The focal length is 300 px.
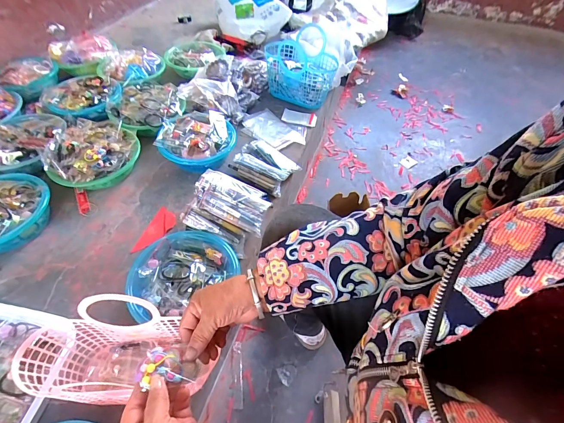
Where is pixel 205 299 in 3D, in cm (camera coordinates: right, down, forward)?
(-9.5, 10.9, 37.2)

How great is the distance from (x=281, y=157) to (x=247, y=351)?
56.5 centimetres

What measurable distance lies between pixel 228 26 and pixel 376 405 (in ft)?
5.701

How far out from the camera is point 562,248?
0.420 feet

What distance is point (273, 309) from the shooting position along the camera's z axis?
14.90 inches

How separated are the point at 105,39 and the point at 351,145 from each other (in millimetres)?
1108

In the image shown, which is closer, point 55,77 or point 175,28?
point 55,77

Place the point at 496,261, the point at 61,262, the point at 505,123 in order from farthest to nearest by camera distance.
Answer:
the point at 505,123
the point at 61,262
the point at 496,261

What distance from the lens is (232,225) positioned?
714 millimetres

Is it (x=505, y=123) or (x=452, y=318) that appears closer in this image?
(x=452, y=318)

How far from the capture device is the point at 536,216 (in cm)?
13.8

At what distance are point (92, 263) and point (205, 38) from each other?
1.155 meters

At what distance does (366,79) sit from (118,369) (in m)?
1.727

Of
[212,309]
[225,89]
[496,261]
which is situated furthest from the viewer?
[225,89]

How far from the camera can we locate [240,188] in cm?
78.5

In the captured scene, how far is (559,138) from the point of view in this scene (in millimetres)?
183

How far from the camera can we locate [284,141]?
39.76 inches

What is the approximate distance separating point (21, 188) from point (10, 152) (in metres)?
0.172

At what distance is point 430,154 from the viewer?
1.314 metres

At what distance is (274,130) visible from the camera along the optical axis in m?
1.052

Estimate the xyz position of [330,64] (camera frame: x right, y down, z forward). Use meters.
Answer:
(0.184, -0.554, 1.128)

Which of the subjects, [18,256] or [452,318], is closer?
[452,318]

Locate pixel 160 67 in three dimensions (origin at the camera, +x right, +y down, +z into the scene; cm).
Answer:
(-47.4, -56.5, 117.5)
